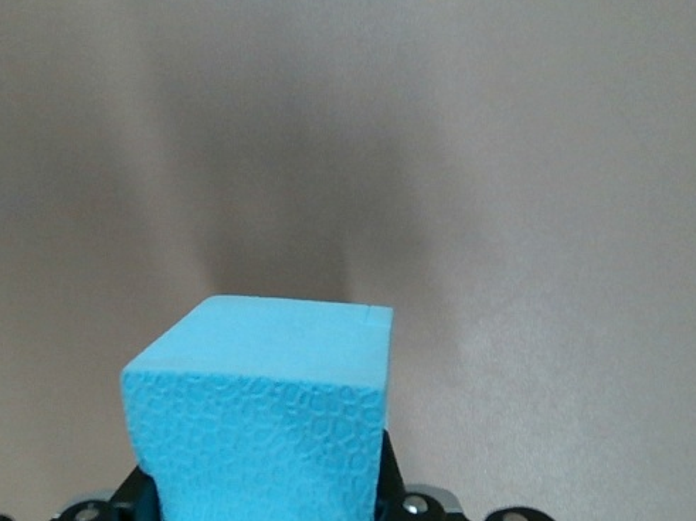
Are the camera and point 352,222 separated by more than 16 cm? Yes
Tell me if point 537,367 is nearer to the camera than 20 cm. No
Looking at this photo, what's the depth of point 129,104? The camera is 27.2 cm from point 129,104.
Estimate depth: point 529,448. I'd say 25.5 cm.
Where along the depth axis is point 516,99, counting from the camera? Around 25.1 cm.
